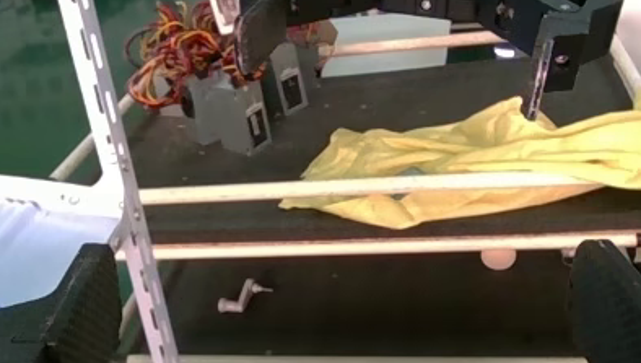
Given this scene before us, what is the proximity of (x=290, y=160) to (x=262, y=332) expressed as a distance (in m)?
0.416

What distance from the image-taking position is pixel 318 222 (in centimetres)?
125.2

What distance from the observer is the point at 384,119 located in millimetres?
1574

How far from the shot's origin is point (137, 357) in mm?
1464

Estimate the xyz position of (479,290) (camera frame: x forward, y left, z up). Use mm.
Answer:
(1708, -382, -265)

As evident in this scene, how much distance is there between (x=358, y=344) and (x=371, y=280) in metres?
0.224

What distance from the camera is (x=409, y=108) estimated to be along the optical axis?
1.633 metres

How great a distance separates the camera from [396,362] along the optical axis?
58.87 inches

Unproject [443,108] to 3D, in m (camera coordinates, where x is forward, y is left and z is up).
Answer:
(1.641, -0.279, 0.165)

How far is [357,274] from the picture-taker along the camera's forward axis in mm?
1754

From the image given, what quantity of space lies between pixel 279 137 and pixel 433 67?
55.2 cm

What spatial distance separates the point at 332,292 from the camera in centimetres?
169.4

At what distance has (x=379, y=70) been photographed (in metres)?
1.923

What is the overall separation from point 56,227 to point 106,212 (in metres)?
0.049

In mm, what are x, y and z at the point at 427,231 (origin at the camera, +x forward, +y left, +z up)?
(1220, -182, -88)

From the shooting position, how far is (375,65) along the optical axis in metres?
1.919

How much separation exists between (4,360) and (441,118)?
1526 millimetres
